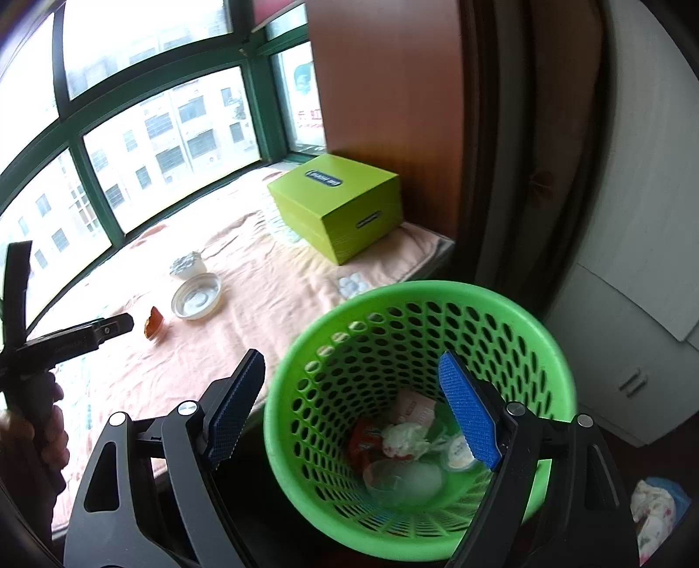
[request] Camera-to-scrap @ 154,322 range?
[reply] roughly 32 cm
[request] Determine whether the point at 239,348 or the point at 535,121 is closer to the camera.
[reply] the point at 239,348
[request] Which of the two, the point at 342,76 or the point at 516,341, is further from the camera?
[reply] the point at 342,76
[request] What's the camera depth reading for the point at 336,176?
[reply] roughly 40 cm
